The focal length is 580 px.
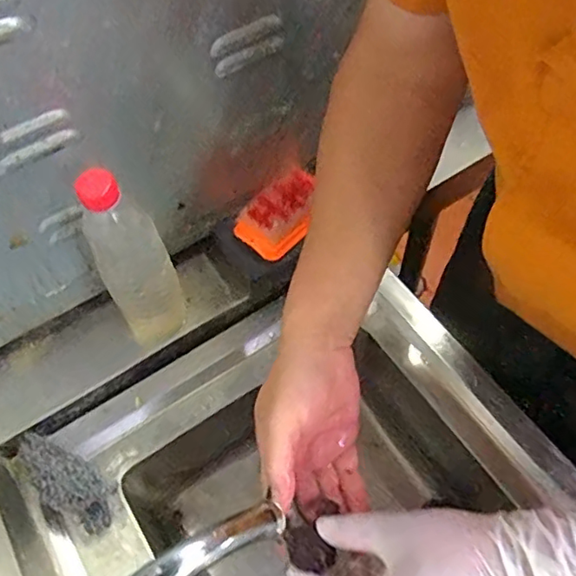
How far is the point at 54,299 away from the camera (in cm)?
60.7

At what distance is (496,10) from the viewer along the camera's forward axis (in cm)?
29.8

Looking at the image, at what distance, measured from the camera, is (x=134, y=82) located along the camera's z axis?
0.480 metres

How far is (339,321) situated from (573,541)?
8.61 inches

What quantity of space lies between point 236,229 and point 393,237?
0.220 m

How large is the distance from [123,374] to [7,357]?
5.27 inches

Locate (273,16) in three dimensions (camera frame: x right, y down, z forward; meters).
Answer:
(-0.013, -0.238, 0.508)

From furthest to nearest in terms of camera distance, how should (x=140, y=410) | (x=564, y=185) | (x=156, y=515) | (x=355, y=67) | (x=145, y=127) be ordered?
(x=156, y=515) > (x=140, y=410) > (x=145, y=127) > (x=355, y=67) > (x=564, y=185)

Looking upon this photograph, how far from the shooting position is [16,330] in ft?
1.991

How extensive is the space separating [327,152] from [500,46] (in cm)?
17.6

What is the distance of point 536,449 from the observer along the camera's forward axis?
589mm

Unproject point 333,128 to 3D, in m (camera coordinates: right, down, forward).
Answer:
(0.036, -0.127, 0.461)

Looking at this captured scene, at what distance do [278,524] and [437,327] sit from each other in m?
0.392

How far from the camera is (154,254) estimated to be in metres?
0.549

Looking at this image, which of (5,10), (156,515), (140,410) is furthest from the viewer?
(156,515)

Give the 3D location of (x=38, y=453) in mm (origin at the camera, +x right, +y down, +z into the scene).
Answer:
(-242, 160, 561)

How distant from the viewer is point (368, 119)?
1.465 feet

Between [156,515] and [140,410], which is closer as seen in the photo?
[140,410]

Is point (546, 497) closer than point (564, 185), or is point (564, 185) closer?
point (564, 185)

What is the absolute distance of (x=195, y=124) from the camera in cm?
54.7

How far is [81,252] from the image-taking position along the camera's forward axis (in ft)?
1.890

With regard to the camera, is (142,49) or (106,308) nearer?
(142,49)

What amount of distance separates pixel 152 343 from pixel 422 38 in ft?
1.333
